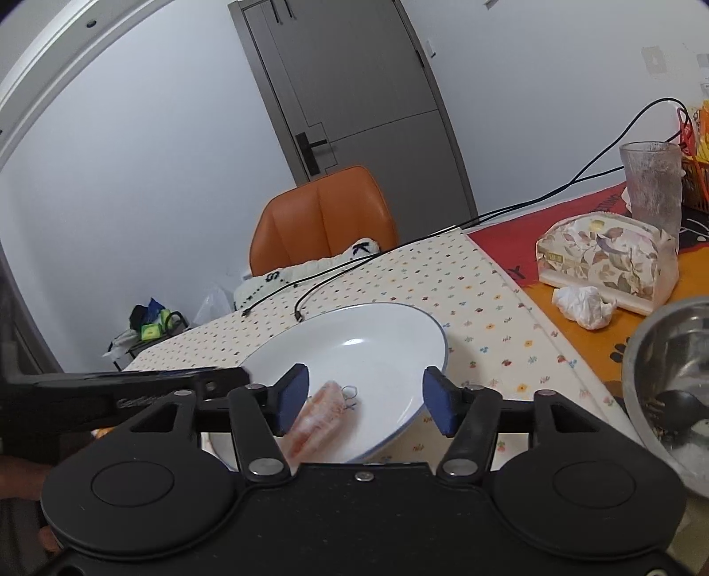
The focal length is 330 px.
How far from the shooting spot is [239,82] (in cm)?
141.8

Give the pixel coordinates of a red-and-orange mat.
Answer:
[572, 328]

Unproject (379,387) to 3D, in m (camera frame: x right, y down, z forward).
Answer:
(0.012, 0.077, 0.264)

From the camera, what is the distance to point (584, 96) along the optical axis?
0.576 metres

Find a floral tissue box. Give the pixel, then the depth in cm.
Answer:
(607, 262), 22.7 cm

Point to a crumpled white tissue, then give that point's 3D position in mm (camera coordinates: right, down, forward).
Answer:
(583, 306), at (182, 12, 232)

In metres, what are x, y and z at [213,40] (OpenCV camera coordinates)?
(-0.835, -1.395, 1.290)

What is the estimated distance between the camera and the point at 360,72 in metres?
1.451

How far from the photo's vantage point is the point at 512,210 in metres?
0.506

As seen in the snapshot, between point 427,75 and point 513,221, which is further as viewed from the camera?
point 427,75

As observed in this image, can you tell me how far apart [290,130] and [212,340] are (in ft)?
4.556

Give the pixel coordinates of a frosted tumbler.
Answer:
(654, 182)

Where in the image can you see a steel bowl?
(665, 355)

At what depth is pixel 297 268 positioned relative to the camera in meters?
0.900

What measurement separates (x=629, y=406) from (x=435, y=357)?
0.141 m

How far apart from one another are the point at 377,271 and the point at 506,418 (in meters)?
0.439

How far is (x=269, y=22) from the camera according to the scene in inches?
50.50

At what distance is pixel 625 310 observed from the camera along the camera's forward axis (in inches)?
8.94

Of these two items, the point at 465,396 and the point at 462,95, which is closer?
the point at 465,396

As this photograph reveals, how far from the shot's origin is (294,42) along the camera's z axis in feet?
4.427

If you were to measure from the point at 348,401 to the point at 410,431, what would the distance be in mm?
65
